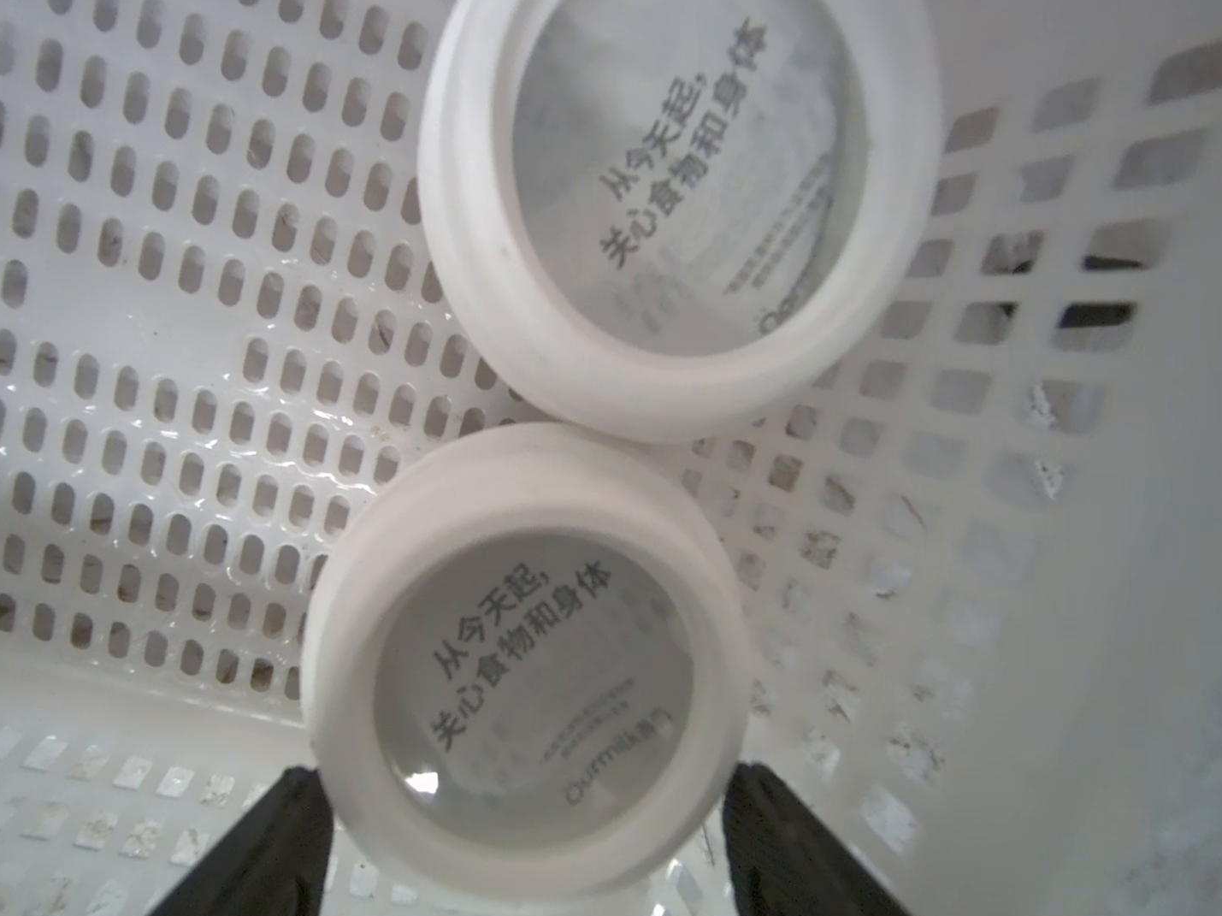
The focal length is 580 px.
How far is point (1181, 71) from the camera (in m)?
0.07
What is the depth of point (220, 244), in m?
0.14
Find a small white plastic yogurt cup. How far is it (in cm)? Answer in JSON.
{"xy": [723, 237], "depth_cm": 7.4}
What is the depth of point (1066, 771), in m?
0.07
